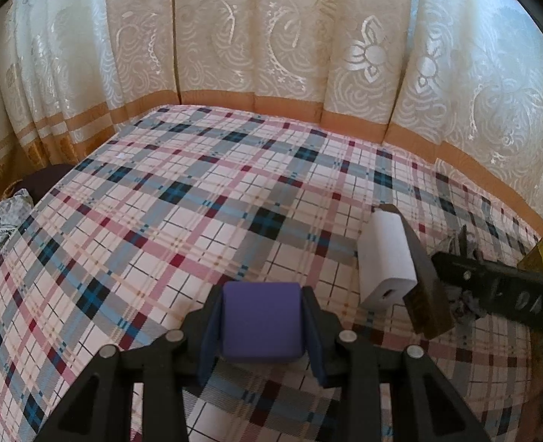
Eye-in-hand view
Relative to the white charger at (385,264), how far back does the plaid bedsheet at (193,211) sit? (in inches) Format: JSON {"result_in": 2.4}
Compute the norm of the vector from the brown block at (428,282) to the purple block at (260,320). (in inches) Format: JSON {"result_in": 3.8}
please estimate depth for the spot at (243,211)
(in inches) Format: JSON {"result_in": 6.7}
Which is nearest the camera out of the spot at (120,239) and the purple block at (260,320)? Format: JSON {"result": "purple block at (260,320)"}
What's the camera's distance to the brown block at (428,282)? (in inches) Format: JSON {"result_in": 4.2}
